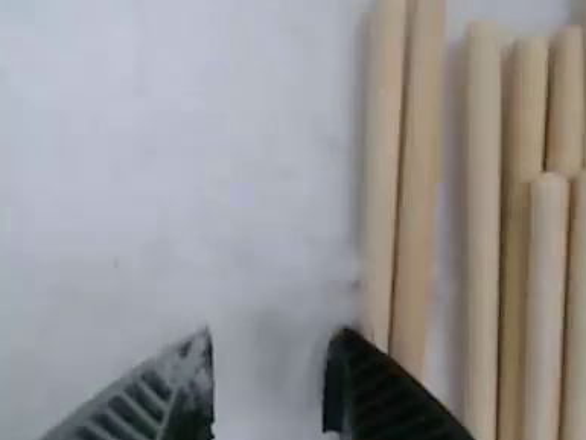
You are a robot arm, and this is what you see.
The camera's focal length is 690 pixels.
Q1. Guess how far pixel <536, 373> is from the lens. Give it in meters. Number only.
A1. 0.126

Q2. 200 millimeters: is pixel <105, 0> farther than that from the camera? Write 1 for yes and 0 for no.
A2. 0

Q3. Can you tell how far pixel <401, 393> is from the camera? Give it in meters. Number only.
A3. 0.111

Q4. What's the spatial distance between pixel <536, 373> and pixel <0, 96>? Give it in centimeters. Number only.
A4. 10.6

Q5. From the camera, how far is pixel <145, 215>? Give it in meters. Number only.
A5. 0.125

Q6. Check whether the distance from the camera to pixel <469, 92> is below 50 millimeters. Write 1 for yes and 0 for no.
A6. 0

